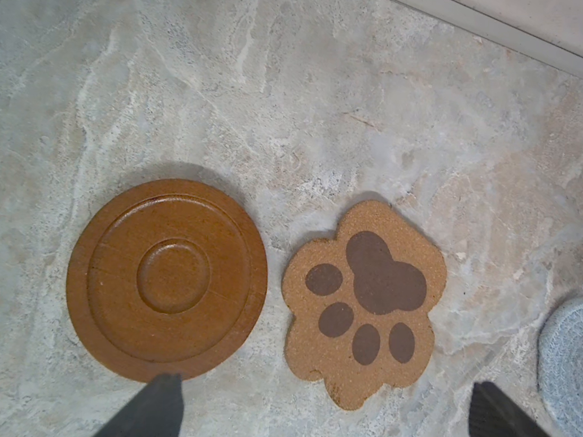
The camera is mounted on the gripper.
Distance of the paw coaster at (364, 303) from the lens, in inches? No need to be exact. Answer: approx. 10 inches
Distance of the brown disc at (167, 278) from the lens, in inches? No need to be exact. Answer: approx. 9 inches
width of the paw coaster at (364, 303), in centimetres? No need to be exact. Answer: approx. 12 centimetres
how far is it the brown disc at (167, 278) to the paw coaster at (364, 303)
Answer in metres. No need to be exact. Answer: approx. 0.13 metres
